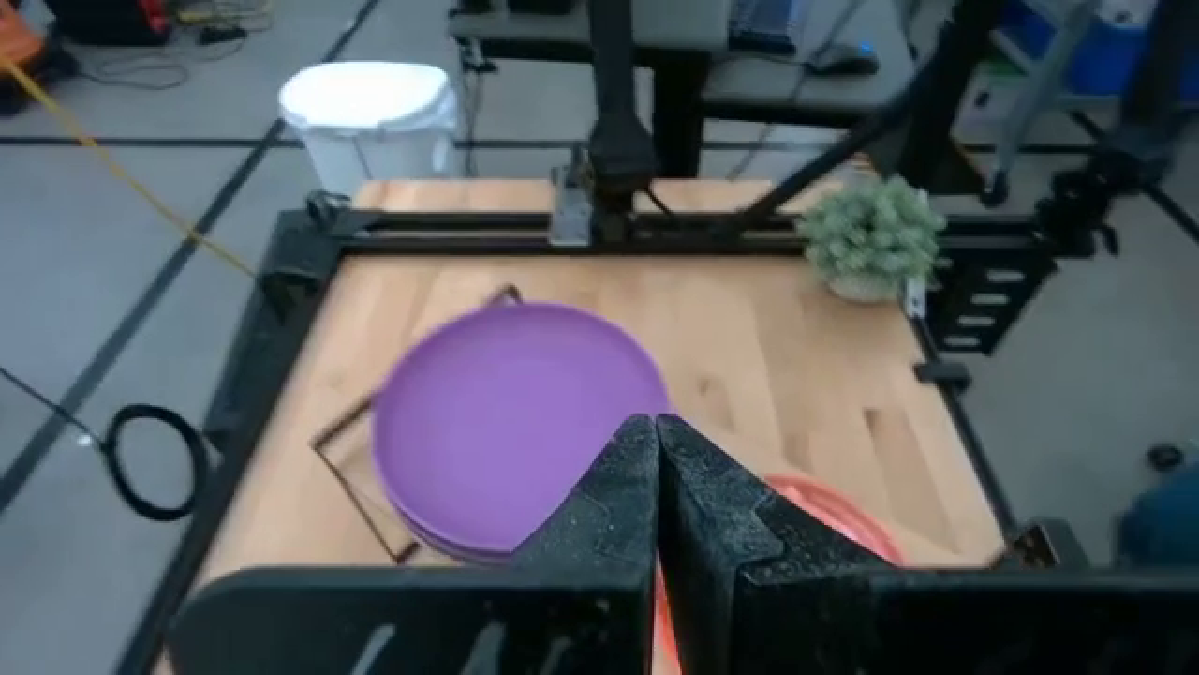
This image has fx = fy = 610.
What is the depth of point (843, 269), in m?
0.702
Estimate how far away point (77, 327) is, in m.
2.006
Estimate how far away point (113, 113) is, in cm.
300.9
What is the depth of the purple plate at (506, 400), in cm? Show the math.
Real span ≈ 19.6 cm
Edge pixels: (398, 506), (606, 320)
Span in pixels = √((606 - 398)² + (506 - 320)²) = 279 px
Depth = focal length · real span / span in pixels = 610 · 19.6 / 279 = 42.9 cm
